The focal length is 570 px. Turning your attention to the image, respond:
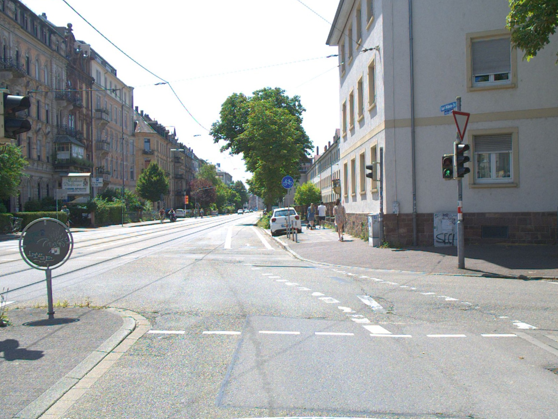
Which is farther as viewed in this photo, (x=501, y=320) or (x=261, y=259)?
(x=261, y=259)

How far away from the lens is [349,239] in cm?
2374

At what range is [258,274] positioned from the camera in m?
13.1

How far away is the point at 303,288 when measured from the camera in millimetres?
10636

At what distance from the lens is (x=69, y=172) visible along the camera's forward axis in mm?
57974

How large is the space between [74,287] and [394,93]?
12502 mm

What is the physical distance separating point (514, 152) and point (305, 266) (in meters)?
7.94

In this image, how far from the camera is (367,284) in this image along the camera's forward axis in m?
11.5

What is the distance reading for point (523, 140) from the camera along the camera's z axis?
703 inches

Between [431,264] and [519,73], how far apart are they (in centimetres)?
704

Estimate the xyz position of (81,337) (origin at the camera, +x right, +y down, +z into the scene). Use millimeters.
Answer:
(-2247, 1382, 6505)

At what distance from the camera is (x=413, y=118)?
18977 mm

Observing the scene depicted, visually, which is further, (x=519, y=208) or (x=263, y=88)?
(x=263, y=88)

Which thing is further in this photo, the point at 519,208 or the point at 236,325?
the point at 519,208

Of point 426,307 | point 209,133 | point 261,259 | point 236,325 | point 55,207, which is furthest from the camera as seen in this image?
point 209,133

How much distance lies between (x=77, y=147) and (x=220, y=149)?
1496cm

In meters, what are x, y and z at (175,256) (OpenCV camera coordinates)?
(-3.33, 1.42, 18.26)

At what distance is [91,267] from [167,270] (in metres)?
2.36

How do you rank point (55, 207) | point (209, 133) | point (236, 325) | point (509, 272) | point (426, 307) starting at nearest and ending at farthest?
point (236, 325)
point (426, 307)
point (509, 272)
point (55, 207)
point (209, 133)

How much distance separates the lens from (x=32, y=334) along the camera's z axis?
265 inches

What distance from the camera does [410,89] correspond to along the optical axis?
1907cm

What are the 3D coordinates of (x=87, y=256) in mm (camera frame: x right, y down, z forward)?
(-6294, 1477, 18799)

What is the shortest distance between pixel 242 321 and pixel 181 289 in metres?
3.08
